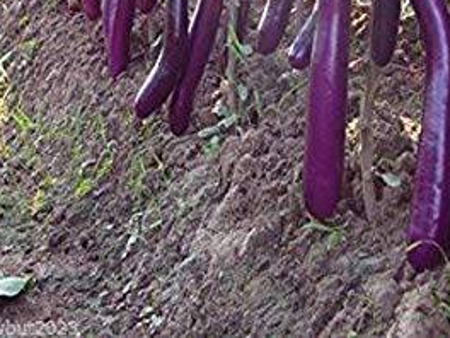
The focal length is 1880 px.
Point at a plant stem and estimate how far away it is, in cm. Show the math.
Location: (369, 144)
Edge pixels: (369, 64), (369, 222)
Size in pixels = 222 − 64 = 158 px
True size ≈ 15.9 cm
Distance = focal length × true size ÷ size in pixels = 1880 × 15.9 ÷ 158 = 189.2 cm
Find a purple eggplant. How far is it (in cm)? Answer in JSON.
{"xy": [328, 64], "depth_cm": 156.7}
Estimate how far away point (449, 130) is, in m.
1.537
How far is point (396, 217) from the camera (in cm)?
194.4
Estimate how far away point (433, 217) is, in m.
1.554
